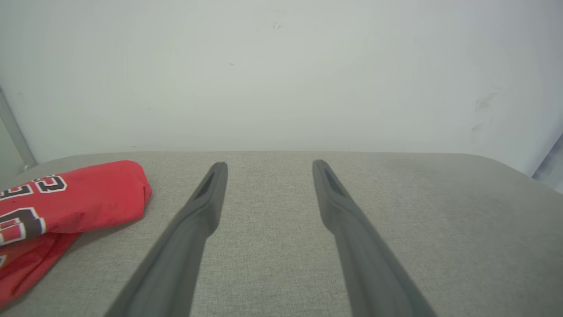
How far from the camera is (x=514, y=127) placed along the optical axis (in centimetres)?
78.8

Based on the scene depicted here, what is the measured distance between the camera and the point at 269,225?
0.896ft

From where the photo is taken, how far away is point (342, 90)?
60.7cm

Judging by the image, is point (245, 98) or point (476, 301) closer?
point (476, 301)

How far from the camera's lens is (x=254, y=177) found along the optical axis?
0.368 metres

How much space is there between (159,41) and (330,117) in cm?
47.7

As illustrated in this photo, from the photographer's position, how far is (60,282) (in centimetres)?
19.0

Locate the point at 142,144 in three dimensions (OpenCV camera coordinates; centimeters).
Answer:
(-37.8, -2.2, 59.1)

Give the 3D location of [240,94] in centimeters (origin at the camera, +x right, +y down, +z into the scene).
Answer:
(-10.3, -15.2, 57.0)

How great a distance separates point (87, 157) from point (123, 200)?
25.5 centimetres

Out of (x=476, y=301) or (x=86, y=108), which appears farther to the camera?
(x=86, y=108)

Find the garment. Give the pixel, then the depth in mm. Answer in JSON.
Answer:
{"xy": [66, 203], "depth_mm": 215}

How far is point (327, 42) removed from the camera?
1.788ft

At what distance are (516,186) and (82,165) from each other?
0.858 m

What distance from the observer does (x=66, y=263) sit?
8.16 inches

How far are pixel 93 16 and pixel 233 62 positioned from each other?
1.020 ft

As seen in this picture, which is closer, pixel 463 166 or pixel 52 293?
pixel 52 293

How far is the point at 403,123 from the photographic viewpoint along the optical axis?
691 millimetres
